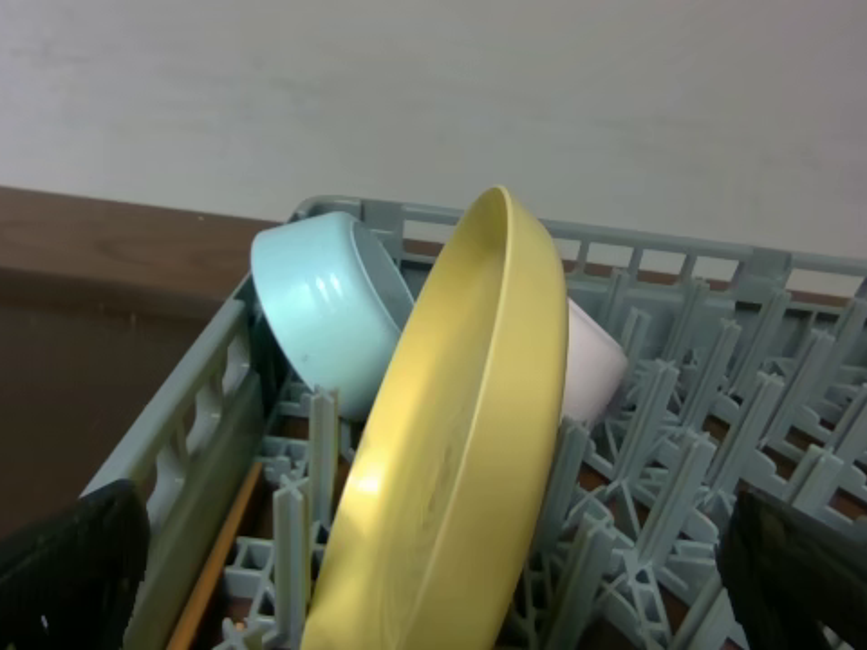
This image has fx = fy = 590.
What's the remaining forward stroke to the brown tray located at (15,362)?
25.9 cm
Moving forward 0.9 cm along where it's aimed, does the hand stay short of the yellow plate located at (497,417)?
yep
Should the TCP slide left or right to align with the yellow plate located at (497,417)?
right
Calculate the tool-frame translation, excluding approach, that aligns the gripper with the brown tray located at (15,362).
left 27.1 cm, then down 10.9 cm
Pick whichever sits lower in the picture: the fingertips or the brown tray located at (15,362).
the fingertips
